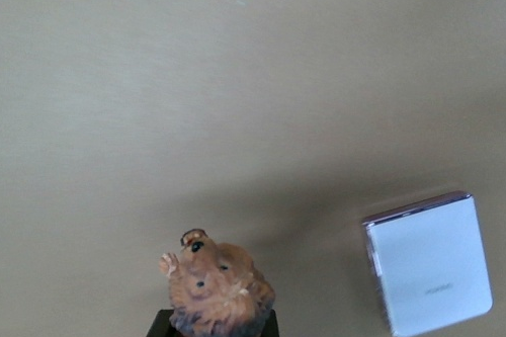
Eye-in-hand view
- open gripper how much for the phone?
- ~74 mm
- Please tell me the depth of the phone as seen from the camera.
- ~260 mm
